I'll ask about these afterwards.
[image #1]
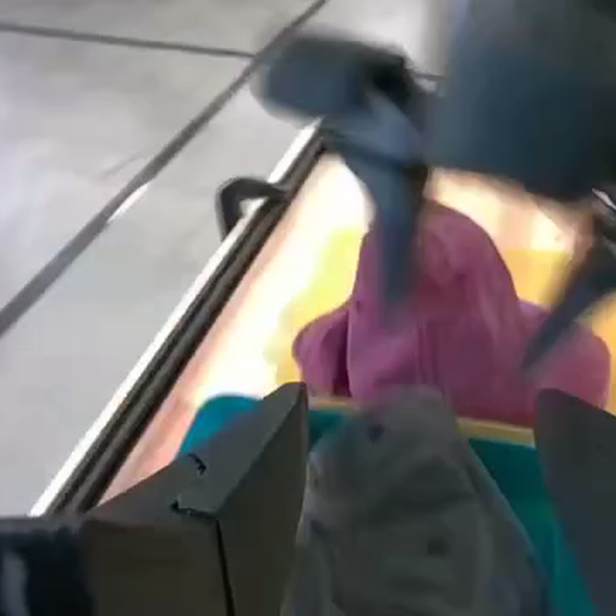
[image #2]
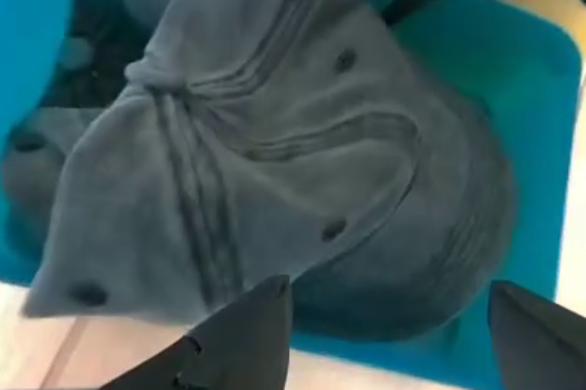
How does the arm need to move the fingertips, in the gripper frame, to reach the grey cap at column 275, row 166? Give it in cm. Left: 3.8cm, then up: 1.3cm, then forward: 7.1cm
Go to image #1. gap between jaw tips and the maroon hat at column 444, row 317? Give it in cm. About 24.4cm
